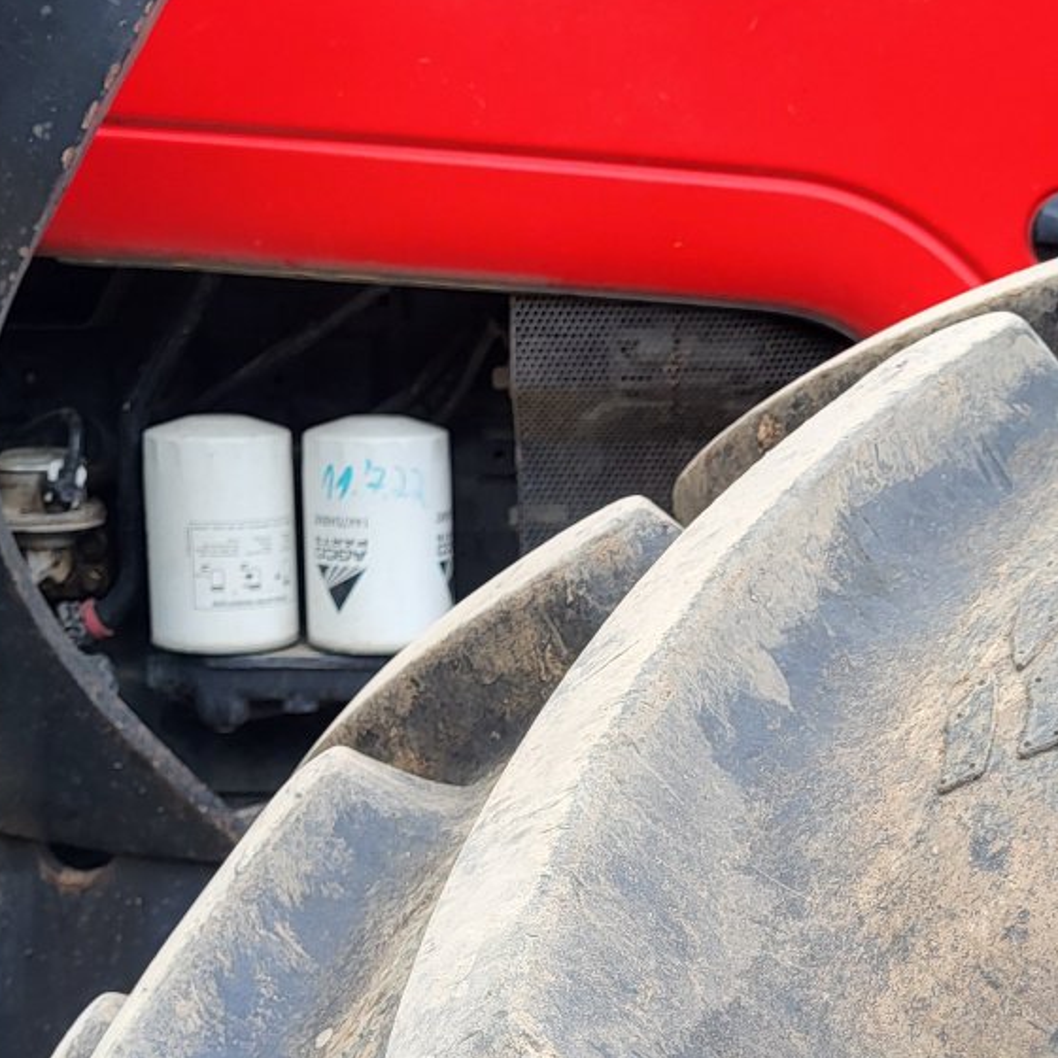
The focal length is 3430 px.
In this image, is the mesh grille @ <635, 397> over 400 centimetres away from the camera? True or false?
false

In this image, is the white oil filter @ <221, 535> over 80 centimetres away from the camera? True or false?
true

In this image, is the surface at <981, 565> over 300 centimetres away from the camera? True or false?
false

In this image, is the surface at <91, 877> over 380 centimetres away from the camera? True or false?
false

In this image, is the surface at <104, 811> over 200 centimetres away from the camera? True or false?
false

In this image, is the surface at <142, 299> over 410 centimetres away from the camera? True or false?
false

